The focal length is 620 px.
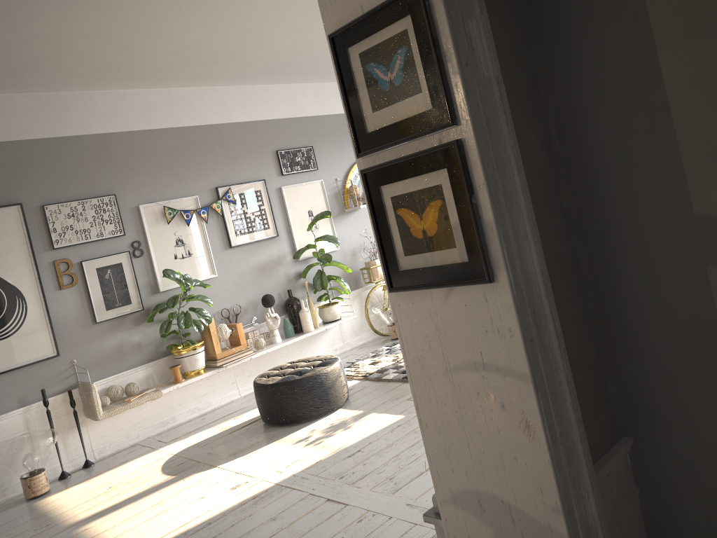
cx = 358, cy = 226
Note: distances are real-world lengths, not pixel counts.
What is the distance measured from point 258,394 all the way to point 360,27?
365 centimetres

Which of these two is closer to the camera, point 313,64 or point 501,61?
point 501,61

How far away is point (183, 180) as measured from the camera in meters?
5.82

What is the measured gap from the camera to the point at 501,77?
1.55 metres

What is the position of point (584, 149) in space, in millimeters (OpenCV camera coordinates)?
(639, -218, 1753)

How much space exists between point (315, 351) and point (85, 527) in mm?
3143

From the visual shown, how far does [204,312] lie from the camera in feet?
17.8

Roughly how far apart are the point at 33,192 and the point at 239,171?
1924 mm

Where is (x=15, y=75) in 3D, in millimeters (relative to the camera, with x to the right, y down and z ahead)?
(-2517, -1111, 4549)

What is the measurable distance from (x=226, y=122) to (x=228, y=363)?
238 centimetres

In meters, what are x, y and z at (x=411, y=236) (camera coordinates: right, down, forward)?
(0.14, 0.03, 1.67)

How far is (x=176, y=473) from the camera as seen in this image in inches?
165

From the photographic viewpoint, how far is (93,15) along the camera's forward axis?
3.83 metres

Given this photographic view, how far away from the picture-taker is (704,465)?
5.49 feet

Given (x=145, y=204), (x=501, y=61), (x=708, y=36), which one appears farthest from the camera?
(x=145, y=204)

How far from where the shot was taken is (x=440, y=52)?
1.50 m

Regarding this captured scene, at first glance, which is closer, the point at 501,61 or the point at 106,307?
the point at 501,61

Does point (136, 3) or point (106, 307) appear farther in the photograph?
point (106, 307)

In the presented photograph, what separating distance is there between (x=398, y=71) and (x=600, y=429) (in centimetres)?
114

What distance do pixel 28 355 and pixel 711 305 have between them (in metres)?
4.71

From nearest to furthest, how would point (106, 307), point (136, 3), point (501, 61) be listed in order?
point (501, 61)
point (136, 3)
point (106, 307)

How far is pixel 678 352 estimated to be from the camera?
1.67 meters

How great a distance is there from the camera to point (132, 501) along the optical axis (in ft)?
12.7
